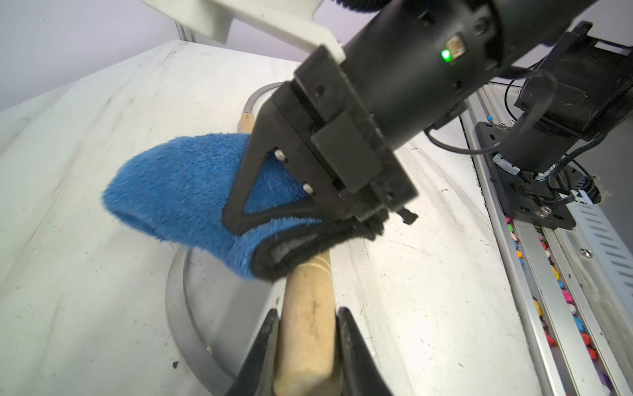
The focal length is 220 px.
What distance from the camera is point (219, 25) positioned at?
10.8 cm

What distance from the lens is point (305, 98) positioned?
0.309 feet

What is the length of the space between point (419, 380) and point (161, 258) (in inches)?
9.18

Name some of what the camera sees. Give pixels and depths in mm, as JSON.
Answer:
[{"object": "blue rag", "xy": [185, 191], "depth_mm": 125}, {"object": "counter", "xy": [85, 154], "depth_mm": 293}]

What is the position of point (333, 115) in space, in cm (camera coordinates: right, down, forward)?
(0.8, -2.6, 7.7)

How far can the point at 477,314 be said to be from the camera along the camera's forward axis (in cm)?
19.1

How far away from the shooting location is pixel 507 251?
0.24m

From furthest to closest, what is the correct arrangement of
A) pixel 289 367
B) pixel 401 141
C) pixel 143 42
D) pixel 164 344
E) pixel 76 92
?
pixel 143 42
pixel 76 92
pixel 164 344
pixel 401 141
pixel 289 367

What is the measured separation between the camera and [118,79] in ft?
1.42

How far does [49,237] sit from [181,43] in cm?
55.4

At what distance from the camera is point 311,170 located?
105 millimetres

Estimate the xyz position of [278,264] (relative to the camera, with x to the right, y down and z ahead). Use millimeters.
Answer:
(-16, 31, 105)

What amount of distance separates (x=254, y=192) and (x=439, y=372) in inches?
7.12

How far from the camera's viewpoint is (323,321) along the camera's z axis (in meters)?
0.08

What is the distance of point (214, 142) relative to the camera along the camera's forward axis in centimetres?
12.9

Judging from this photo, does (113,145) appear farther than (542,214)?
Yes

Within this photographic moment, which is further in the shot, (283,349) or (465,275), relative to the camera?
(465,275)

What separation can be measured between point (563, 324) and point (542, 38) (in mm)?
230
